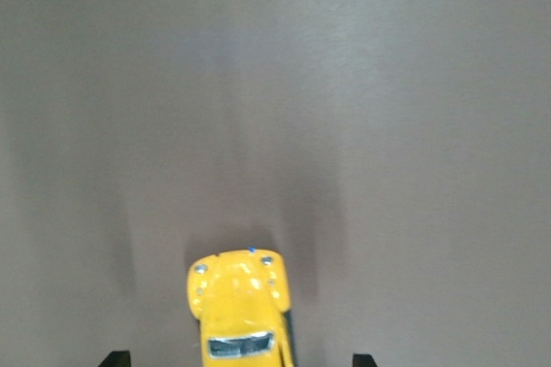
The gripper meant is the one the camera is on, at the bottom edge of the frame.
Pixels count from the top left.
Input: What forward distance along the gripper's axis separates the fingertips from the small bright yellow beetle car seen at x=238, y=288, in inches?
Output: 0.2 in ahead.
